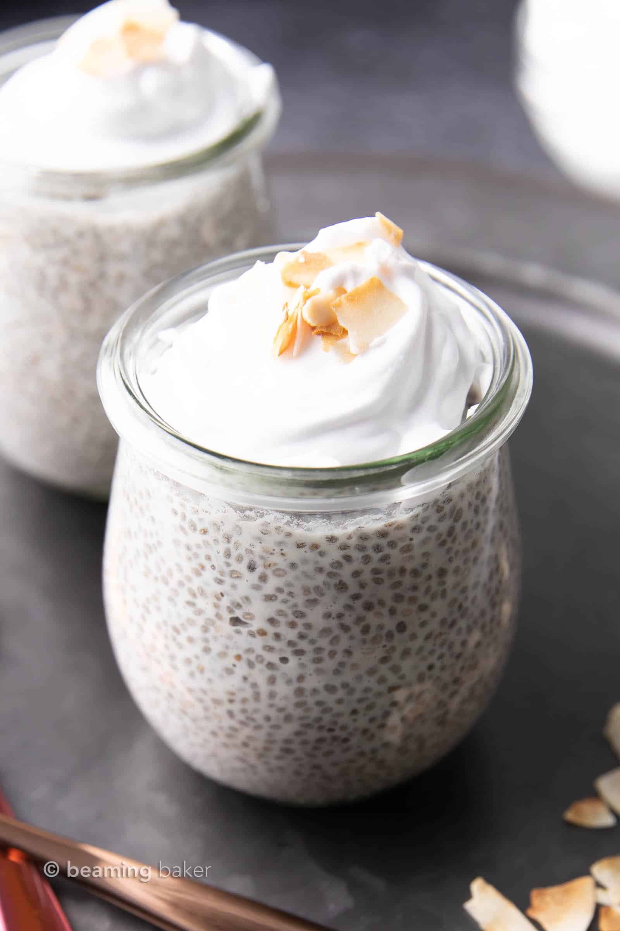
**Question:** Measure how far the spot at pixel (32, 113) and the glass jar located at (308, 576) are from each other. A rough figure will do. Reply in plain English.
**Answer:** A straight line from the spot at pixel (32, 113) to the glass jar located at (308, 576) would be 0.13 m long.

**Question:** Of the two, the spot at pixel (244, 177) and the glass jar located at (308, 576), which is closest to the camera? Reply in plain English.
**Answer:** Of the spot at pixel (244, 177) and the glass jar located at (308, 576), the shallower in depth is the glass jar located at (308, 576).

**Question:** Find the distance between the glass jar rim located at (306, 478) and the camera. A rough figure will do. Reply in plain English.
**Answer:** The glass jar rim located at (306, 478) is at a depth of 0.26 m.

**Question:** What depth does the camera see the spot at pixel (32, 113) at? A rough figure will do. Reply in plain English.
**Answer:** The z-distance from the camera to the spot at pixel (32, 113) is 0.35 m.

